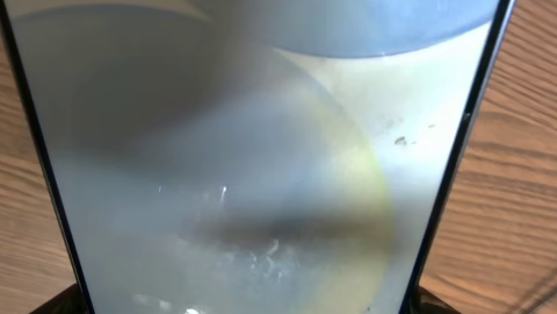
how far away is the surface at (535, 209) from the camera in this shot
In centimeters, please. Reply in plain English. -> Somewhere near 27.0 centimetres.
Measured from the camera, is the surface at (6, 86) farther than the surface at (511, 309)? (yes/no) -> no
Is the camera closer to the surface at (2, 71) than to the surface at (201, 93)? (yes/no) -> no
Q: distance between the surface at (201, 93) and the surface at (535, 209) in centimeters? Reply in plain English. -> Around 28.3 centimetres, point to point.
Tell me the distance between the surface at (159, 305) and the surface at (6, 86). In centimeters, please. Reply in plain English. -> It's about 17.1 centimetres.
